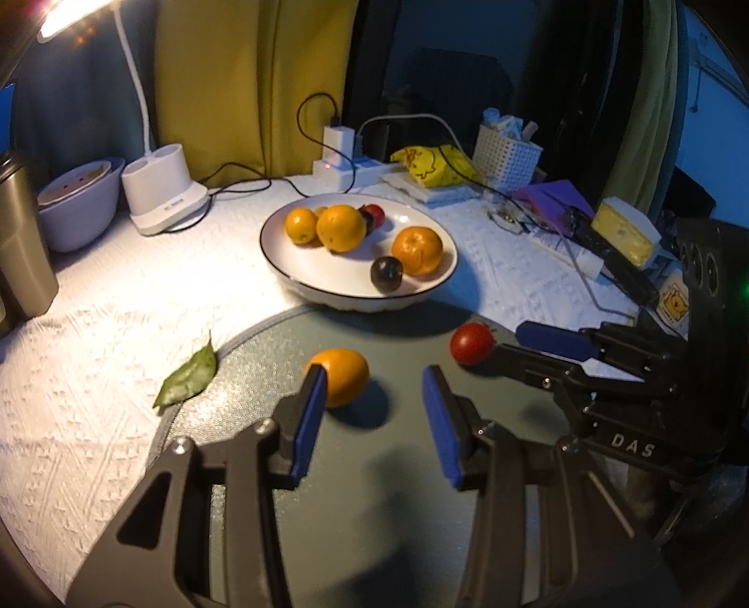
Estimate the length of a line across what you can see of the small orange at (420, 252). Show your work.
Actual span ≈ 4.3 cm
Edge pixels: (403, 229), (433, 270)
Span in the image = √((433 − 403)² + (270 − 229)²) = 51 px
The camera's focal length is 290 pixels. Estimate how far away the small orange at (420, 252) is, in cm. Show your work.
Distance = focal length × actual span / span in the image = 290 × 4.3 / 51 = 24.5 cm
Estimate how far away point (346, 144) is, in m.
0.36
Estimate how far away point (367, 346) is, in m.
0.20
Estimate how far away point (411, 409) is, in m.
0.17
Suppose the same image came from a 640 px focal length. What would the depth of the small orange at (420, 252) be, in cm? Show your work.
Distance = focal length × actual span / span in the image = 640 × 4.3 / 51 = 54.0 cm
